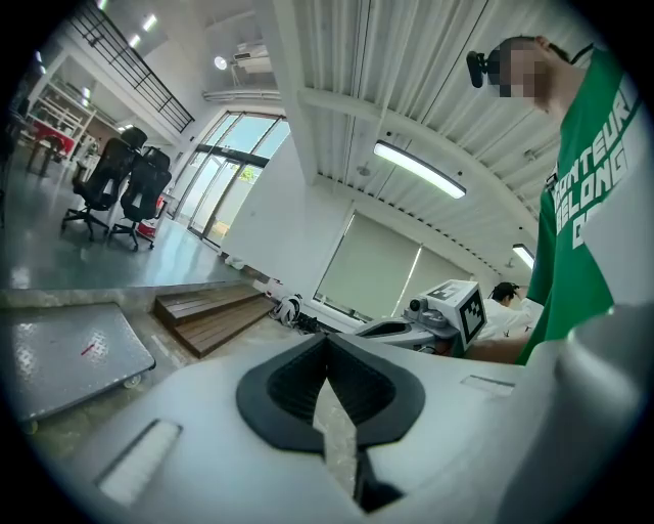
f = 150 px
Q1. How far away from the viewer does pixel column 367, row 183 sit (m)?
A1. approx. 2.67 metres

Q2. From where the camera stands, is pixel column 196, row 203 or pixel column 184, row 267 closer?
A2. pixel column 184, row 267

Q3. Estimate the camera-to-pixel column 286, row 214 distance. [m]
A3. approx. 3.10 metres

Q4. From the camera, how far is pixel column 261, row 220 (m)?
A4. approx. 3.10 metres

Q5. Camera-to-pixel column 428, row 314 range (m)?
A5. approx. 0.18 metres

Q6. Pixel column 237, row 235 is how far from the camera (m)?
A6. approx. 3.09 metres

